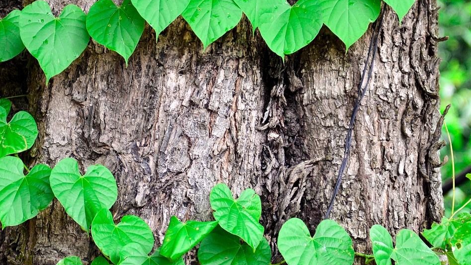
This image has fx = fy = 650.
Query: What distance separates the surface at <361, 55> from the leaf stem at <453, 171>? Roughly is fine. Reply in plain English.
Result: The vector from the surface at <361, 55> to the leaf stem at <453, 171> has a length of 0.21 m.
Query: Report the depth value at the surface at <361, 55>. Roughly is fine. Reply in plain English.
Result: The surface at <361, 55> sits 0.80 m from the camera.
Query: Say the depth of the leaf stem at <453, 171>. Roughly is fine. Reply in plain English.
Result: From the lens, the leaf stem at <453, 171> is about 0.85 m away.
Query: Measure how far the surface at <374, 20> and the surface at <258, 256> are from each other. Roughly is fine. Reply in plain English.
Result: The actual distance between the surface at <374, 20> and the surface at <258, 256> is close to 0.31 m.
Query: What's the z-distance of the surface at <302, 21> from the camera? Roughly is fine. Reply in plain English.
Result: The camera is separated from the surface at <302, 21> by 0.78 m.
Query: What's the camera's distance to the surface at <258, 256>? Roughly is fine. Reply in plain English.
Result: The camera is separated from the surface at <258, 256> by 0.76 m.
